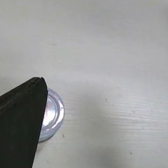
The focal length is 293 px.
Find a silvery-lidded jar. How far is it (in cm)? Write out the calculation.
Pixel: (53, 113)
Edge pixels: (49, 138), (57, 94)
Size in pixels = √((57 − 49)² + (138 − 94)²) = 45 px
Real size ≈ 5.0 cm
Depth = focal length × real size / size in pixels = 293 × 5.0 / 45 = 32.6 cm
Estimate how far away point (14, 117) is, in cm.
10.9
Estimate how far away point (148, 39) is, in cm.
56.4
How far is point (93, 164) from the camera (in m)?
0.413
